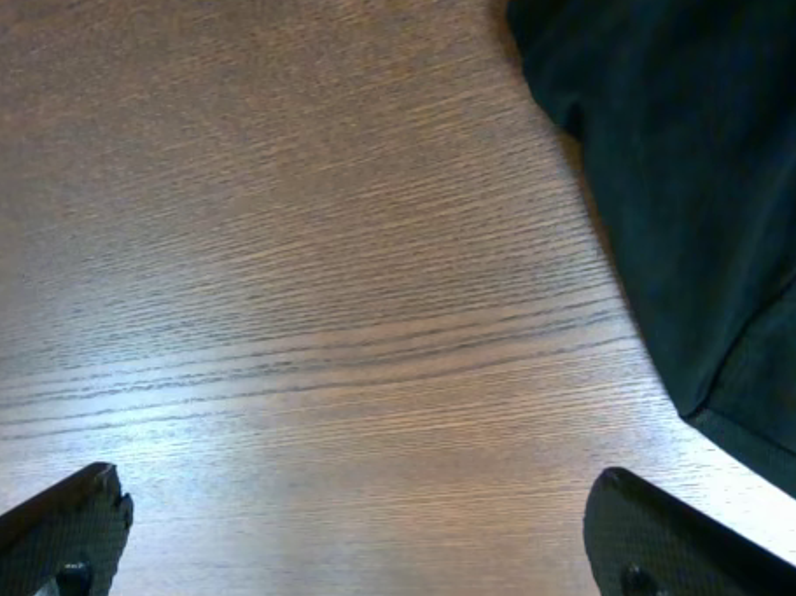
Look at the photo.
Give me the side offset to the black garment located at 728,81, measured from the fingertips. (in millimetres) Roughly 100 millimetres right for the black garment located at 728,81.
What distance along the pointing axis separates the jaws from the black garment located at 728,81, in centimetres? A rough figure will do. The black garment located at 728,81 is 9 centimetres ahead.
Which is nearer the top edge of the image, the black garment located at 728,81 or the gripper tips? The black garment located at 728,81 is closer to the top edge than the gripper tips.
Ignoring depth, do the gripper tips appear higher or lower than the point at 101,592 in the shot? In the shot, the gripper tips appear higher than the point at 101,592.
